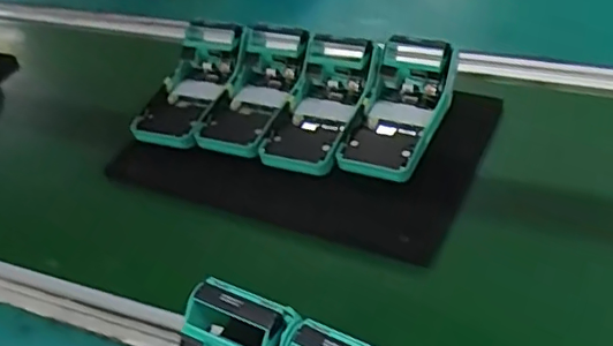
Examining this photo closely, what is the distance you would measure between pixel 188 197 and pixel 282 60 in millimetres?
268

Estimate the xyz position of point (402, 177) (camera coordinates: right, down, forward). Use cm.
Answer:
(9.0, 0.4, 61.3)

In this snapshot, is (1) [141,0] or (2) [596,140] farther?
(1) [141,0]

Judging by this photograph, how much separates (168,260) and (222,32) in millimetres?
326

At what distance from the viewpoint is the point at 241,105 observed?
73.1 centimetres

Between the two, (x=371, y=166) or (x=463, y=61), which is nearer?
(x=371, y=166)

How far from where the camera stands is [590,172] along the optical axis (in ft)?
2.090

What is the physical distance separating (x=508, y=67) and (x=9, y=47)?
706 millimetres

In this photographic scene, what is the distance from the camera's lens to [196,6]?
115.3cm

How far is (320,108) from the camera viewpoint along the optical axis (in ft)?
2.340

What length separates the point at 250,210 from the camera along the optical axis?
0.986m

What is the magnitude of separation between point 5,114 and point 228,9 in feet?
1.503

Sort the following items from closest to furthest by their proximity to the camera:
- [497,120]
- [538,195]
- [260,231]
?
1. [538,195]
2. [497,120]
3. [260,231]

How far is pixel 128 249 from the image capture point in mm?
885

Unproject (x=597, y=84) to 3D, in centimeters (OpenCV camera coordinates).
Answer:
(32.2, -9.7, 72.3)

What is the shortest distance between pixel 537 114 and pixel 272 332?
0.407m

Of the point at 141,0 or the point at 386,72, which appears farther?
the point at 141,0

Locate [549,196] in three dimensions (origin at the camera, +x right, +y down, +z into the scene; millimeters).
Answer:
(231, 22, 621)

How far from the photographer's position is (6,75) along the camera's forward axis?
95.2 centimetres

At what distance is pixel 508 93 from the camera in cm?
70.6

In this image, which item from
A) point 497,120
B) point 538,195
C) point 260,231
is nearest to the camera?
point 538,195

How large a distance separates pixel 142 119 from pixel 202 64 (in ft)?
0.355

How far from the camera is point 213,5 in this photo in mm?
1185
